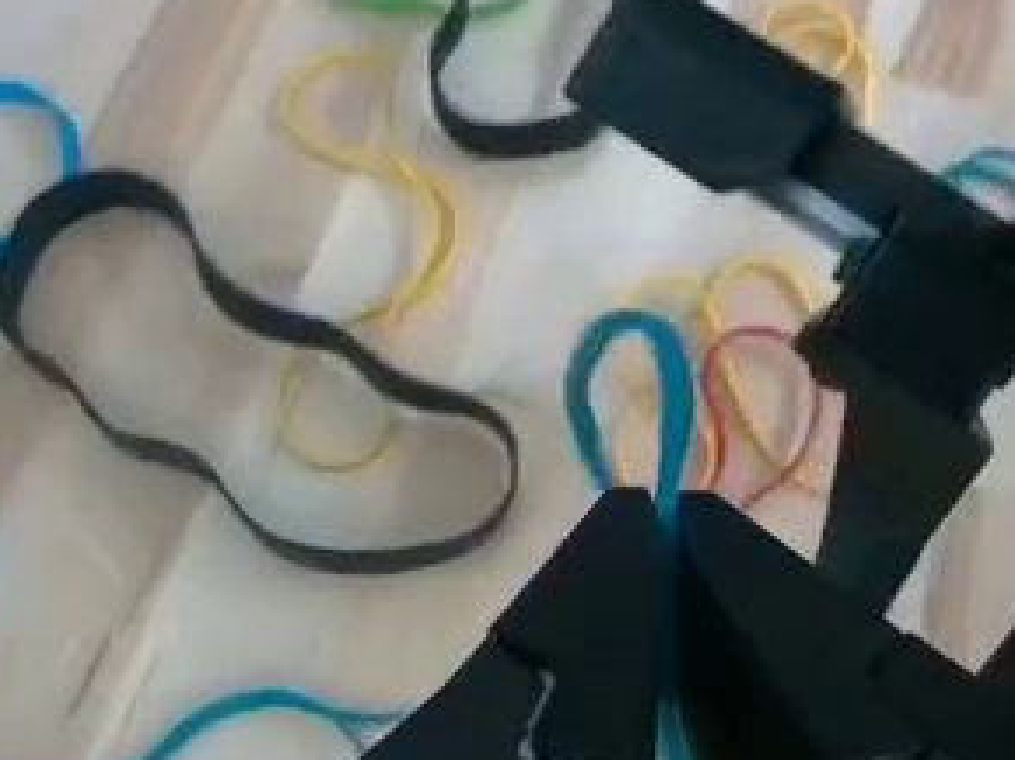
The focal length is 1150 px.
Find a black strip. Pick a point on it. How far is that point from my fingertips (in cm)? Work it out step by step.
Where the fingertips would meet: pixel (687, 552), depth ≈ 10.9 cm
Black strip: pixel (106, 190), depth ≈ 31.3 cm
Forward = object depth − fingertip depth = 31.3 − 10.9 = 20.4 cm
Right of the fingertips ≈ -14.0 cm
Down from the fingertips ≈ -6.4 cm
Straight-line distance = √(forward² + right² + down²) = √(20.4² + (-14.0)² + (-6.4)²) = 25.6 cm
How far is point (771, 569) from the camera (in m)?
0.086
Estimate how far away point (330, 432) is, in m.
0.289
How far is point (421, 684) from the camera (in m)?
0.263
